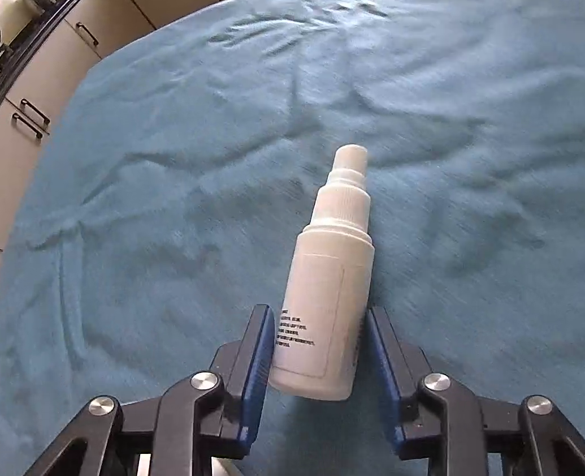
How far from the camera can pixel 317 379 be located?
105 millimetres

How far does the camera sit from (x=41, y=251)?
0.824 feet

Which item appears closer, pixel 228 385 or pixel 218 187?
pixel 228 385

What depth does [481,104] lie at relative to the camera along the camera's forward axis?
14.9cm

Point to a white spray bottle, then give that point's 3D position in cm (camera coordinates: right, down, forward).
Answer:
(331,287), at (1.3, 1.6, 11.5)

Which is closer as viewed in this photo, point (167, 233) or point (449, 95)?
point (449, 95)

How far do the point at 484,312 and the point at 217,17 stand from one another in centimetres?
34.1

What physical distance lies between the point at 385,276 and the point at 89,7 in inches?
56.61

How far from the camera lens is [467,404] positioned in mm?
68

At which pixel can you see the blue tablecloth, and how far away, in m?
(492, 173), 0.135 m

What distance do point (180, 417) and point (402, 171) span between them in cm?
13.4

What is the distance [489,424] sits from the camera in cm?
6.7

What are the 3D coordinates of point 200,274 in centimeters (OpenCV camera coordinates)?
(-4.7, 1.9, 17.3)

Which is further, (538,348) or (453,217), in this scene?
(453,217)

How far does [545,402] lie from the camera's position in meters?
0.063

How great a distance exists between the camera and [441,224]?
0.446 feet

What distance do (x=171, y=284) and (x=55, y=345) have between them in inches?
4.77

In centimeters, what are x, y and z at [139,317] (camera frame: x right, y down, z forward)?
(-8.6, 4.5, 17.8)

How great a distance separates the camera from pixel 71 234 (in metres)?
0.238
